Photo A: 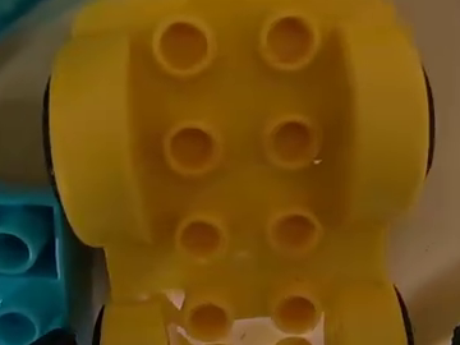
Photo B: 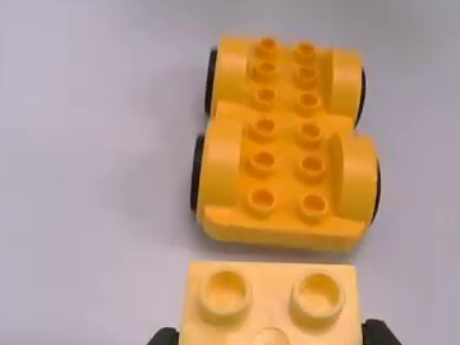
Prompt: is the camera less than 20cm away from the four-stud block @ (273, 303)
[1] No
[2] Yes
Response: [2] Yes

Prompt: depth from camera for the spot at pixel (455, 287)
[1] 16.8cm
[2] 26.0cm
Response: [1] 16.8cm

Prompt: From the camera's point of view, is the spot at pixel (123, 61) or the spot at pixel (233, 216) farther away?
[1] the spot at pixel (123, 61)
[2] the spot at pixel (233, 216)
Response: [1] the spot at pixel (123, 61)

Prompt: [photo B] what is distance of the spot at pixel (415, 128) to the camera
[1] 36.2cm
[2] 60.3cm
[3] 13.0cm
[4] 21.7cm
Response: [4] 21.7cm

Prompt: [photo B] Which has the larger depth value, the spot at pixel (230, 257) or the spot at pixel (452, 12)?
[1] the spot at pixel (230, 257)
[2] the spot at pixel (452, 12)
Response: [2] the spot at pixel (452, 12)

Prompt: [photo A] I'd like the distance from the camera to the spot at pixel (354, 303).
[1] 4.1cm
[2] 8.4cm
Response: [2] 8.4cm

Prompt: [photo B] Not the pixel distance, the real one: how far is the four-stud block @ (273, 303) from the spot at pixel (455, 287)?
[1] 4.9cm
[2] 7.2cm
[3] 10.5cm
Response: [3] 10.5cm

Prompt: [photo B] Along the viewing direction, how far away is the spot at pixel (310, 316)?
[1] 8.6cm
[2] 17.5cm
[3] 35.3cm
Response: [1] 8.6cm

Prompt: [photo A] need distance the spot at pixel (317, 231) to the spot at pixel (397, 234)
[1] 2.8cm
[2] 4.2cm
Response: [2] 4.2cm

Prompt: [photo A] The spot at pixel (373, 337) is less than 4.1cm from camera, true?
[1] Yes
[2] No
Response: [2] No

